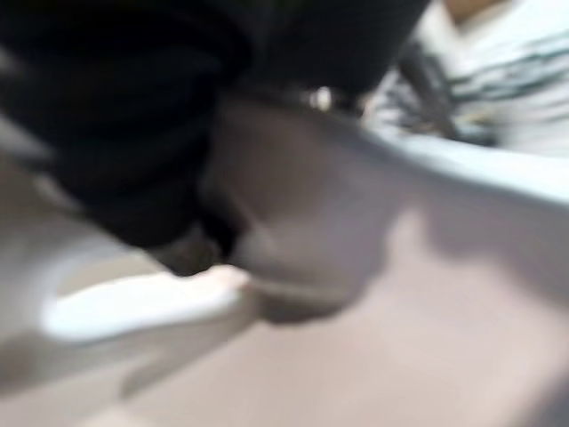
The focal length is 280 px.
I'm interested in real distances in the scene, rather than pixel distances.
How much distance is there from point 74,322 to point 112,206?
59 millimetres

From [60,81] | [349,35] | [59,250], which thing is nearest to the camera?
[60,81]

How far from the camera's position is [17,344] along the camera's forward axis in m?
0.089

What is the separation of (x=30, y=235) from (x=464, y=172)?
11.9cm

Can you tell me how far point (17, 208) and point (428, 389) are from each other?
12.2cm

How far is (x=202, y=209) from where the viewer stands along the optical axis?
8.3 centimetres

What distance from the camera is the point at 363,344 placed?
8.7 cm

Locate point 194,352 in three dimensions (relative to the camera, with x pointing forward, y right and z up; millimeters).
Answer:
(97, -26, -43)

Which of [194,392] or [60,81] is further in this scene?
[194,392]

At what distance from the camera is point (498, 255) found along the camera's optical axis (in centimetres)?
7.5

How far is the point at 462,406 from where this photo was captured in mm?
77

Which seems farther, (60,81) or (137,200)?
(137,200)

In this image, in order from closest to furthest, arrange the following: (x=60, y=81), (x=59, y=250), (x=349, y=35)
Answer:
(x=60, y=81), (x=349, y=35), (x=59, y=250)

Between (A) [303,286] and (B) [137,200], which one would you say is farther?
(A) [303,286]

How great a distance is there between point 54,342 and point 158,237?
57 millimetres

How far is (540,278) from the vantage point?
0.072 metres

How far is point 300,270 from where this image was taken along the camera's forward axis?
0.302ft

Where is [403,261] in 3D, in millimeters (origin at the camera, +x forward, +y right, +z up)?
(82, 38, -10)

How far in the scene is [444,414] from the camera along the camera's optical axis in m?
0.078

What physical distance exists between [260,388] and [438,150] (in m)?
0.089

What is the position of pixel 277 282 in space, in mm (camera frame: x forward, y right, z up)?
(97, 2, -19)

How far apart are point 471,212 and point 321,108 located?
4.9cm

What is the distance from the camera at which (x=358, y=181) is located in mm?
78
